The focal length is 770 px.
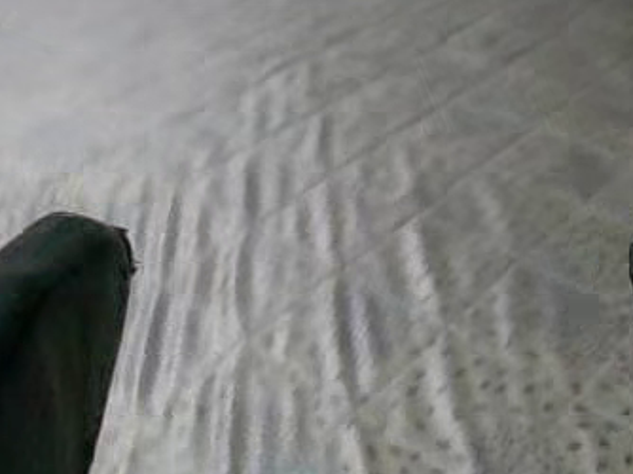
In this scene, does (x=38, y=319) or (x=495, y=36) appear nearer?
(x=38, y=319)

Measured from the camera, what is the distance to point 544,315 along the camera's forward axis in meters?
0.556

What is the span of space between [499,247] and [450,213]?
5.6 centimetres

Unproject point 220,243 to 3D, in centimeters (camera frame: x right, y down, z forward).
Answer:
(-7.9, 0.5, 64.0)

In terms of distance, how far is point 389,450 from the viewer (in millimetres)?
477

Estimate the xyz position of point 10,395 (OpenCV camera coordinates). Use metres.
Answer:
(-0.027, 0.014, 0.068)

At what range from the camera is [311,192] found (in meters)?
0.687

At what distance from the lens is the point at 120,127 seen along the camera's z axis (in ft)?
2.606

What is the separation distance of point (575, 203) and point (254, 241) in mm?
275

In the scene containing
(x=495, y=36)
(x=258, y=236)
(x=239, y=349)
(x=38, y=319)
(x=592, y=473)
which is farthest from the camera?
(x=495, y=36)

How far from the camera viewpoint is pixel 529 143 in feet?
2.402

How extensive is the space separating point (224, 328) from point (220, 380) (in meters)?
0.047

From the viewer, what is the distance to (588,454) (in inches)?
18.45

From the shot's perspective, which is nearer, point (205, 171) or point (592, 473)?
point (592, 473)

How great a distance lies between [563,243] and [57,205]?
1.442 feet

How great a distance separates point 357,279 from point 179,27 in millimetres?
527

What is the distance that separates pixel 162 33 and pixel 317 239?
46.2 centimetres

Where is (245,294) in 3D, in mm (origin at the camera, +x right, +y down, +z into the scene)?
(-53, 44, 589)

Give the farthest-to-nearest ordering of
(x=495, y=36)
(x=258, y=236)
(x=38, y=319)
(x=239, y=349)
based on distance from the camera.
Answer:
(x=495, y=36) → (x=258, y=236) → (x=239, y=349) → (x=38, y=319)

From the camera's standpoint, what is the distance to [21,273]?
78mm

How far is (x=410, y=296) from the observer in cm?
57.8

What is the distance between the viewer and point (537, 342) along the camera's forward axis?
538mm
